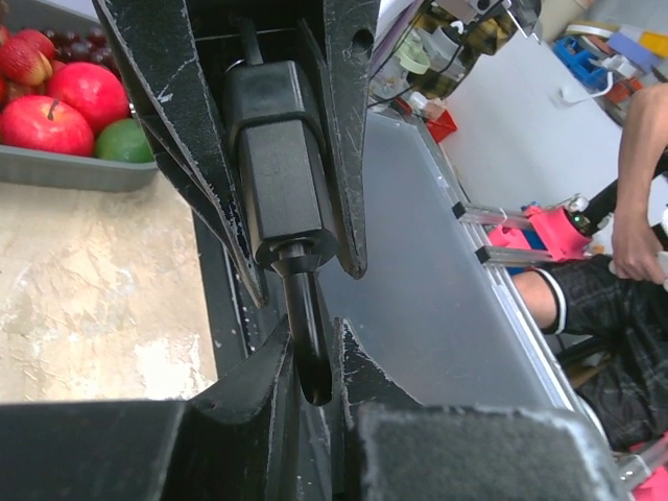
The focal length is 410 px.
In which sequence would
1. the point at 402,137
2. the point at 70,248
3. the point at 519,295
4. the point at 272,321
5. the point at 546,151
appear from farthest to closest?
the point at 546,151, the point at 402,137, the point at 519,295, the point at 272,321, the point at 70,248

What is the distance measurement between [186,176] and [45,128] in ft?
1.07

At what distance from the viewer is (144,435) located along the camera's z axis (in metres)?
0.04

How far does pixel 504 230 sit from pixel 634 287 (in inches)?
12.03

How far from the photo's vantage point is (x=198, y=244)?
1.587 feet

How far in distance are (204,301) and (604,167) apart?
248.2 centimetres

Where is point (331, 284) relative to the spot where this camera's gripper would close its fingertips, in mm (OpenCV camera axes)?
(-5, 17, 405)

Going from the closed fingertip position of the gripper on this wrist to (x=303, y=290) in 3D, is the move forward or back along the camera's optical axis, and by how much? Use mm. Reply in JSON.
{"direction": "back", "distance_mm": 40}

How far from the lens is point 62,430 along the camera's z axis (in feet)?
0.10

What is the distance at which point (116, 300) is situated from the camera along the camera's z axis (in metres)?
0.40

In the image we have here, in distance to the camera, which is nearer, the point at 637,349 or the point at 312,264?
the point at 312,264

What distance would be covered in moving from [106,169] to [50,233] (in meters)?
0.08

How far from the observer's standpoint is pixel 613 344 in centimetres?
93.2

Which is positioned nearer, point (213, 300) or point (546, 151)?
point (213, 300)

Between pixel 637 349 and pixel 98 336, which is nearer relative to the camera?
pixel 98 336

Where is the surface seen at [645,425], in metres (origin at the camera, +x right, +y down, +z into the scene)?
(0.531, 0.299, 0.702)

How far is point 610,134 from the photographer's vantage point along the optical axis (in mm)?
2238

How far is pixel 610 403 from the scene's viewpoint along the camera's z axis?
2.474ft

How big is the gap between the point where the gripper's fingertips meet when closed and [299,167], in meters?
0.06

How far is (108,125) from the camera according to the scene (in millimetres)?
444

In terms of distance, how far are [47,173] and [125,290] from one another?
0.451 feet

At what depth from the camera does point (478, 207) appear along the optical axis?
88.7 cm

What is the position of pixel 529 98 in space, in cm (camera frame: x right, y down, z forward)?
(121.1, -99.4, 258.5)

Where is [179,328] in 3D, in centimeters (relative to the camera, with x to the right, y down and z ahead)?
(-16.5, 7.6, 41.3)

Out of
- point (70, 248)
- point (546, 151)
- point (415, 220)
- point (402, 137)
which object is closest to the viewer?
point (70, 248)

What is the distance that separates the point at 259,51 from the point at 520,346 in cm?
72.3

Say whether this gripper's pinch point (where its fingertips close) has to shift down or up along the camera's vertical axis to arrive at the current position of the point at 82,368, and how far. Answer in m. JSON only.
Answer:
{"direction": "down", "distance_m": 0.075}
